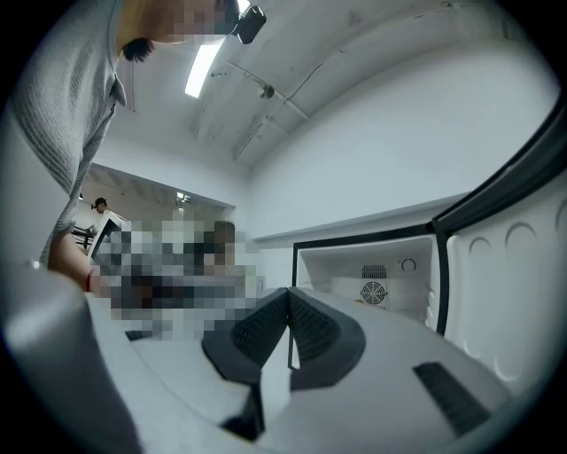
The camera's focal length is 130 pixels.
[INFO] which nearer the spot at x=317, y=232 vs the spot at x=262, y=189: the spot at x=317, y=232
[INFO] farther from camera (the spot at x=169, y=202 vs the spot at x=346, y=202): the spot at x=169, y=202
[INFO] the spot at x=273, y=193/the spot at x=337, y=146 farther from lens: the spot at x=273, y=193
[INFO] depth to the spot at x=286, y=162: 2.00 meters
